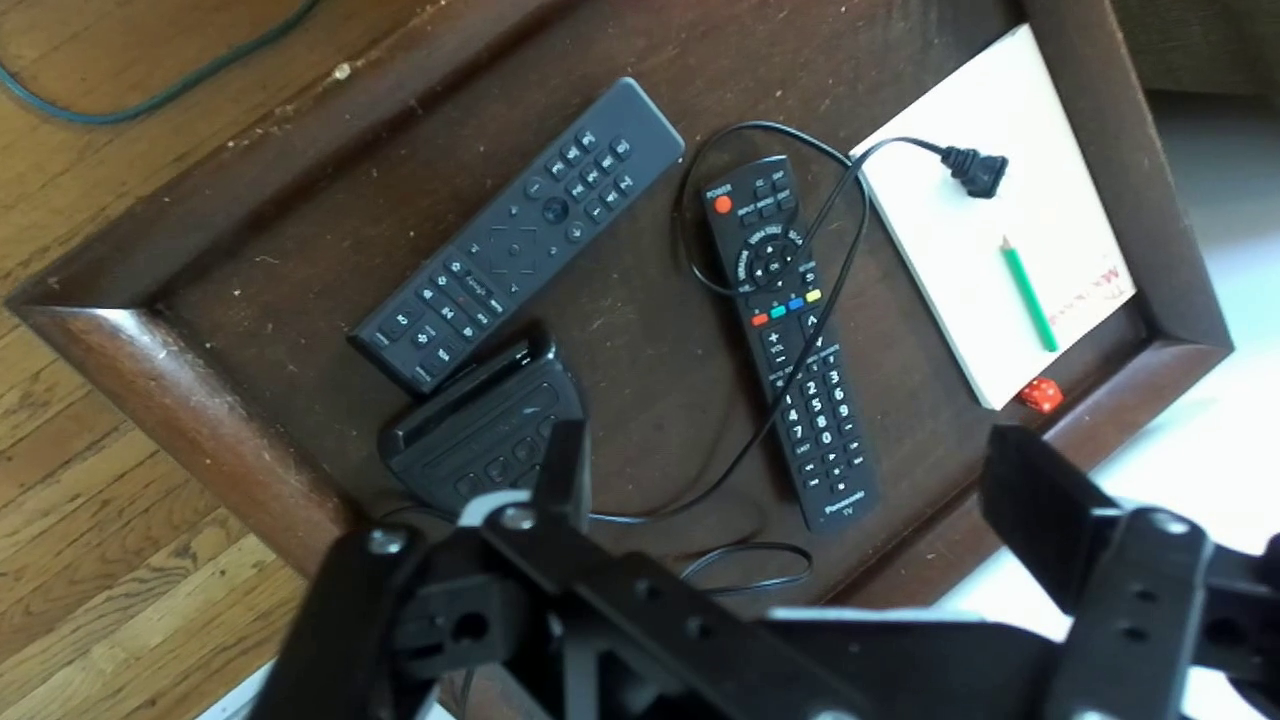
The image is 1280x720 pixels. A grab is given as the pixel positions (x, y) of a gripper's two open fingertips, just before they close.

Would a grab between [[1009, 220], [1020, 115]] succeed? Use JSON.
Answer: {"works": false, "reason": "misses"}

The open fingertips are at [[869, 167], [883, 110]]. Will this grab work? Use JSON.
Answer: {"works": false, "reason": "slips"}

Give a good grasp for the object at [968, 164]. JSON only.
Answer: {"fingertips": [[931, 184], [948, 125]]}

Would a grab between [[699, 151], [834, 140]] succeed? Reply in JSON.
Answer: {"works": false, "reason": "slips"}

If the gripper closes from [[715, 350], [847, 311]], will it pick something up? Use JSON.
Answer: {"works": true}

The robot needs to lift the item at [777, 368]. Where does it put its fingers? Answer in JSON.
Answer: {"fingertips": [[726, 369], [847, 339]]}

